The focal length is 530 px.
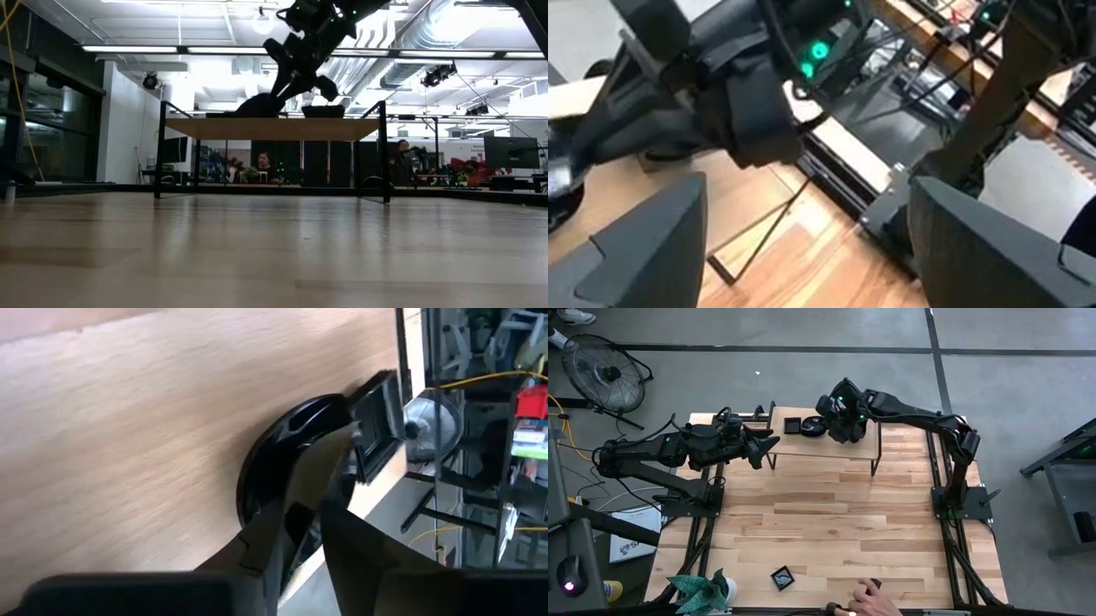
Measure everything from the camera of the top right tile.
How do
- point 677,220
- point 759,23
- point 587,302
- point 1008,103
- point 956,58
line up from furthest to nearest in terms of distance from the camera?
point 956,58
point 1008,103
point 759,23
point 677,220
point 587,302

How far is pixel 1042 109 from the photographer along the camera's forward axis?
1.708 meters

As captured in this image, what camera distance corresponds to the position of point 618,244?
0.231ft

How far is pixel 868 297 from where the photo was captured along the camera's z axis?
0.702 meters

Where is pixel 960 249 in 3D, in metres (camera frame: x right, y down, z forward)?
(0.022, 0.015, 0.089)

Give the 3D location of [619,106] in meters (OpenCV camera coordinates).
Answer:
(-0.130, -0.030, 0.329)

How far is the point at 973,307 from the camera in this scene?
8.6 cm

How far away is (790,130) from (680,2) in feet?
8.747

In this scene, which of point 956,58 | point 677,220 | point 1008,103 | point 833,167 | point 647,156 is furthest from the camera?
point 956,58

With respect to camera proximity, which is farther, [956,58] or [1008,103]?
[956,58]

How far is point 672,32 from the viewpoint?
11.32 inches

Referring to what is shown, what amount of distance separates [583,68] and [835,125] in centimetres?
143.5

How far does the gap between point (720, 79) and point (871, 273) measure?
47.8 cm

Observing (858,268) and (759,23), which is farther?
(858,268)

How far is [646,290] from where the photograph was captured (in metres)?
0.065

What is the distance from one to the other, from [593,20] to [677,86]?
2183 mm

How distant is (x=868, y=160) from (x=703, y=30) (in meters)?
0.617

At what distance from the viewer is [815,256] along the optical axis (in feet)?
2.298

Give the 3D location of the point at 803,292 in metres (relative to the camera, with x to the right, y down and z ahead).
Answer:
(-0.024, 0.162, 0.646)

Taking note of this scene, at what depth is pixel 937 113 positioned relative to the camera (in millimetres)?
3012

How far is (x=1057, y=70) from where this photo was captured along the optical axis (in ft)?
1.768

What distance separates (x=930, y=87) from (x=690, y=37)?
111.34 inches

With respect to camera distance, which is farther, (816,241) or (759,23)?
(816,241)
